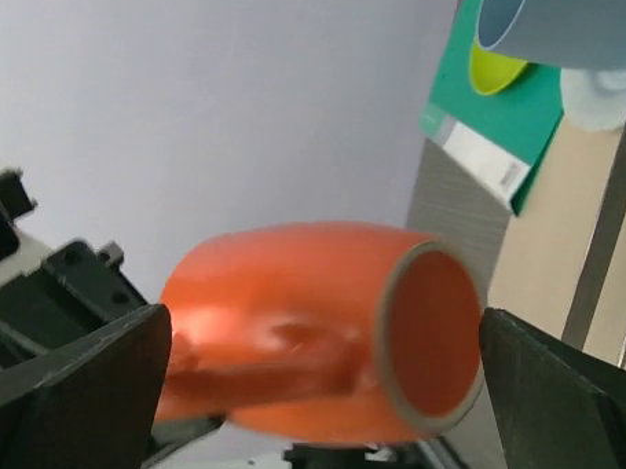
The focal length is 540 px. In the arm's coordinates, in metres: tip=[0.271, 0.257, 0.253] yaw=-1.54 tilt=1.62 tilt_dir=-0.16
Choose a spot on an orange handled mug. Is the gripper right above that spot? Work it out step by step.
Orange handled mug: at (328, 333)
Going straight down, the gripper lands at: (322, 318)
Error right in the picture ≈ 0.001 m
Error up in the picture ≈ -0.006 m
Picture right, in the arm's axes = (cos(yaw), sin(yaw)) = (cos(-1.54), sin(-1.54)) = (0.031, -1.000)
Picture up, in the arm's axes = (-sin(yaw), cos(yaw)) = (1.000, 0.031)
Move = error right × picture right + error up × picture up = 0.001 × (0.031, -1.000) + (-0.006) × (1.000, 0.031) = (-0.006, -0.001) m
New position = tip + move = (0.271, 0.257) + (-0.006, -0.001) = (0.265, 0.256) m
Distance to move = √((-0.006)² + (-0.001)²) = 0.006 m
Lined up (within 0.02 m)? 0.006 < 0.02, so yes
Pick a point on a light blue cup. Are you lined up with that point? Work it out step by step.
Light blue cup: at (557, 7)
Going straight down, the gripper lands at: (322, 318)
Error right in the picture ≈ 0.057 m
Error up in the picture ≈ 0.248 m
Picture right, in the arm's axes = (cos(yaw), sin(yaw)) = (cos(-1.54), sin(-1.54)) = (0.031, -1.000)
Picture up, in the arm's axes = (-sin(yaw), cos(yaw)) = (1.000, 0.031)
Move = error right × picture right + error up × picture up = 0.057 × (0.031, -1.000) + 0.248 × (1.000, 0.031) = (0.250, -0.049) m
New position = tip + move = (0.271, 0.257) + (0.250, -0.049) = (0.521, 0.208) m
Distance to move = √(0.250² + (-0.049)²) = 0.255 m
Lined up (within 0.02 m)? 0.255 ≥ 0.02, so no
